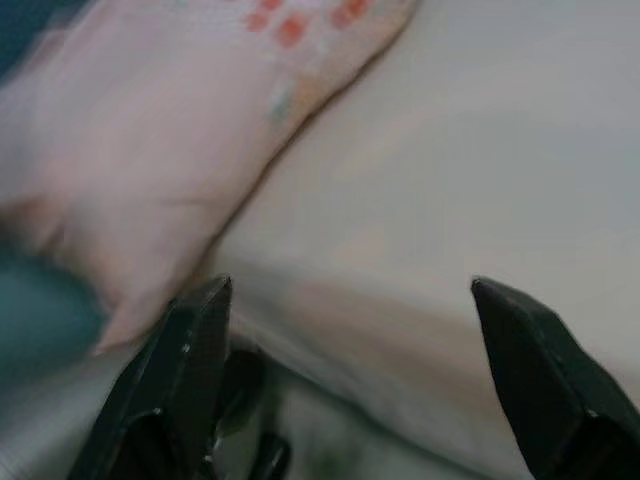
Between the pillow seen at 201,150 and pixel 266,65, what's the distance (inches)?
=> 3.5 inches.
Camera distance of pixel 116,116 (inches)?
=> 11.7 inches.
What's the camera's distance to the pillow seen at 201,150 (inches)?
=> 11.5 inches.
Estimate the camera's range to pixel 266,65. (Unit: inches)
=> 12.6 inches.
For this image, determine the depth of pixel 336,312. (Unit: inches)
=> 11.2 inches.
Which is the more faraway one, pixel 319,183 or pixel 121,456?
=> Pixel 319,183.
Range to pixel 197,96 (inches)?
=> 11.4 inches.
